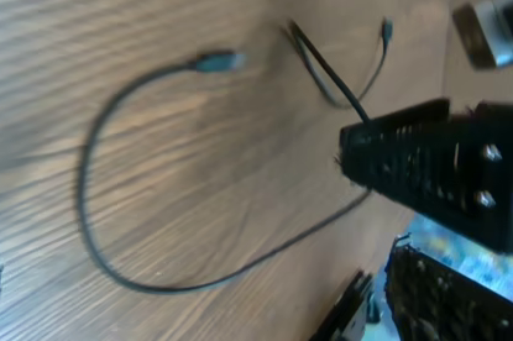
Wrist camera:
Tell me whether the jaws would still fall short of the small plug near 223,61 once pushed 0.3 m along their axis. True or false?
false
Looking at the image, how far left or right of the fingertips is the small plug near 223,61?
right by 1.8 cm
